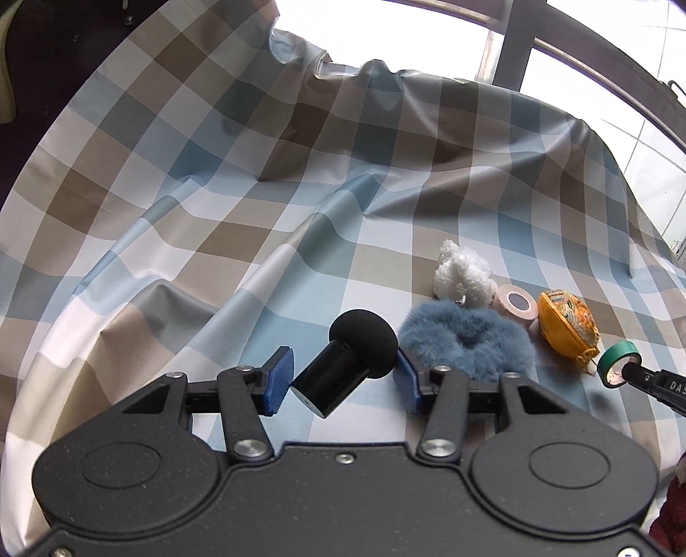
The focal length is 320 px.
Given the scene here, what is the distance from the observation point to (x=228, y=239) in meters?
0.322

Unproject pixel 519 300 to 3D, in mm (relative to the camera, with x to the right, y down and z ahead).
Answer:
(170, 20, 280)

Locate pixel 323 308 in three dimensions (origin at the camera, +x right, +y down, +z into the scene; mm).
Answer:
(-19, 25, 267)

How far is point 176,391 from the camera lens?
3.14 inches

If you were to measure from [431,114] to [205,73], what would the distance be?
0.352 m

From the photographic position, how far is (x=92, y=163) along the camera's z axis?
0.276 meters

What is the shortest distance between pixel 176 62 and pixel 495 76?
0.591 meters

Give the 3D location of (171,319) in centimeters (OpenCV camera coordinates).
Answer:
(-13.2, 3.1, 21.7)

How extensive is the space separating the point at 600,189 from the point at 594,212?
0.060m

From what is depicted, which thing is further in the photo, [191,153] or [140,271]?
[191,153]

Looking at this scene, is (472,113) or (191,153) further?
(472,113)

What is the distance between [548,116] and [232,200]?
1.764 ft

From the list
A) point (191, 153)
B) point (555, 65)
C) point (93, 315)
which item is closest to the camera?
point (93, 315)

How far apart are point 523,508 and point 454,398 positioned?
0.142ft

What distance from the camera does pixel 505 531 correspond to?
0.034 meters

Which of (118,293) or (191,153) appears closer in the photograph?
(118,293)

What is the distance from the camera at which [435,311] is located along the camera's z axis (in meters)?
0.230

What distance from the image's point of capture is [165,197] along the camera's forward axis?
0.328 metres

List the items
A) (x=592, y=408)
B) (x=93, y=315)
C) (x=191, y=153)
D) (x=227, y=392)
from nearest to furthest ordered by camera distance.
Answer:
(x=227, y=392) → (x=93, y=315) → (x=592, y=408) → (x=191, y=153)

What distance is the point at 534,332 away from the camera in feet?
0.921

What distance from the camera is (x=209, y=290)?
0.864 feet

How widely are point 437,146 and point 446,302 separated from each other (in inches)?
12.21

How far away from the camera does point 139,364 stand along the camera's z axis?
7.17 inches
